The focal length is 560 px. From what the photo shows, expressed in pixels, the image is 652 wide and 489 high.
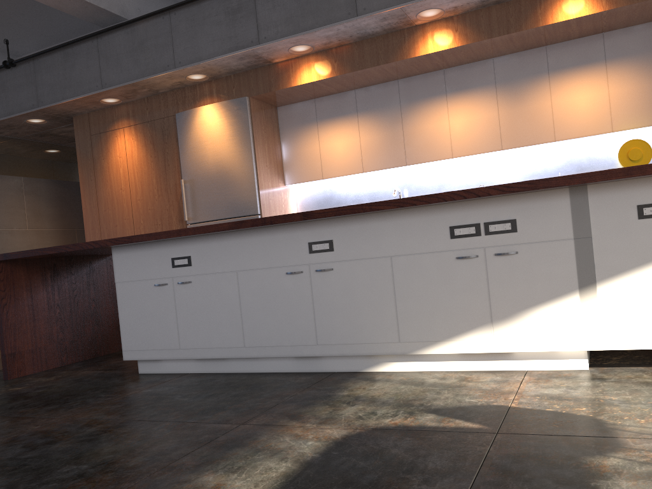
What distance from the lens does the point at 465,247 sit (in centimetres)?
297

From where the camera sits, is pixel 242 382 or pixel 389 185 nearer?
pixel 242 382

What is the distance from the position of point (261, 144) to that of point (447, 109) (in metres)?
1.98

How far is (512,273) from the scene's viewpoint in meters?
2.88

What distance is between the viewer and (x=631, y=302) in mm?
2670

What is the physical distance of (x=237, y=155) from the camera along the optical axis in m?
5.95

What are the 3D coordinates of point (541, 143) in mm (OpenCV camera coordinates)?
(1800, -1065, 5301)

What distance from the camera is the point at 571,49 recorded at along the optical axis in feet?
16.9

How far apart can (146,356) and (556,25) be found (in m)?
4.21

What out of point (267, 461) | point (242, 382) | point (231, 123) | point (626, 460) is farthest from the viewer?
point (231, 123)

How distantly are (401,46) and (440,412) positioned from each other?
3894 mm

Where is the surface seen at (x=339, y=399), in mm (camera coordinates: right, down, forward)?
(-49, 690, 2728)

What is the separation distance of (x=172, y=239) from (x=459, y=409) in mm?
2278

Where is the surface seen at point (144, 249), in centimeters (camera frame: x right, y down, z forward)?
(-141, -5, 385)

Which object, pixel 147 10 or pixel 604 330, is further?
pixel 147 10

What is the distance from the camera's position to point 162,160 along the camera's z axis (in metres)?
6.42

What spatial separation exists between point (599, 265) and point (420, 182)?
3445 millimetres

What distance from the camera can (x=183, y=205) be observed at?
20.4 feet

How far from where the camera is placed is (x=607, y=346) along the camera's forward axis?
107 inches

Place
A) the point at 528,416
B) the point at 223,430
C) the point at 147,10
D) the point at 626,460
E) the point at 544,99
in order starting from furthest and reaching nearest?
1. the point at 147,10
2. the point at 544,99
3. the point at 223,430
4. the point at 528,416
5. the point at 626,460

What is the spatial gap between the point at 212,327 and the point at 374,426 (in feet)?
5.64

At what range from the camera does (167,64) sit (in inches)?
225

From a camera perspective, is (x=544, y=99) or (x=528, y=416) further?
(x=544, y=99)
